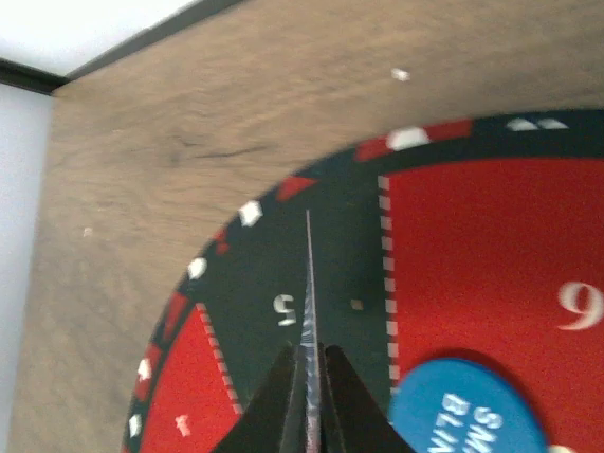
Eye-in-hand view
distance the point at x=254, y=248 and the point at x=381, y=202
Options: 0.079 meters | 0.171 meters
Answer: 0.079 meters
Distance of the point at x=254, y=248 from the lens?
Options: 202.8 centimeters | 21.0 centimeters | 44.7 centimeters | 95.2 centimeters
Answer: 21.0 centimeters
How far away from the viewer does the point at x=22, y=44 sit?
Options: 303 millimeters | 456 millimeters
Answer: 456 millimeters
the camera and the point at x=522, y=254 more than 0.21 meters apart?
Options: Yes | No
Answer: No
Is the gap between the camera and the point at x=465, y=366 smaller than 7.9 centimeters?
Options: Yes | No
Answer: No
